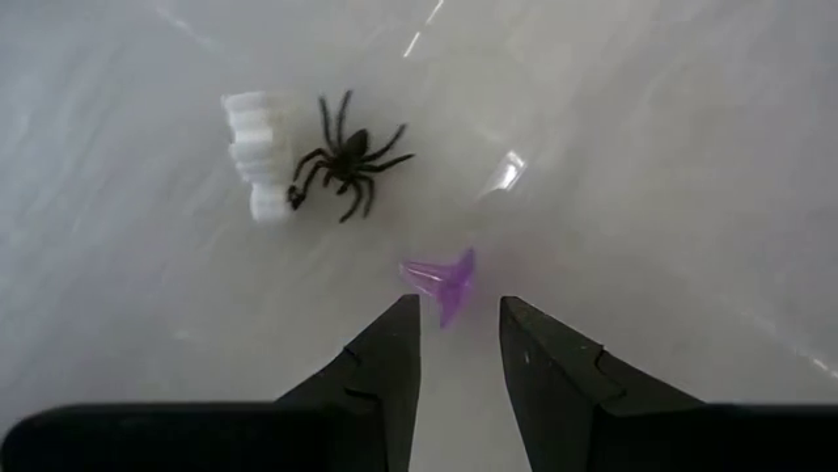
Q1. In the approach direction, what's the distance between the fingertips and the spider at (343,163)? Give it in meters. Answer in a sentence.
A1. Moving straight along its axis, the tool tip reaches the level of the spider at (343,163) after 0.024 m.

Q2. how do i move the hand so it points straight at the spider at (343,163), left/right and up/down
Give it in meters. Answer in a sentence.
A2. The gripper is lined up with the spider at (343,163) once it moves 0.033 m left and 0.035 m up.

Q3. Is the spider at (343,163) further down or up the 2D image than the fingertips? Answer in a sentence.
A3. In the 2D image, the spider at (343,163) appears further up.

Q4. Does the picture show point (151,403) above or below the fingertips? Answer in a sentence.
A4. In the picture, point (151,403) is below the fingertips.

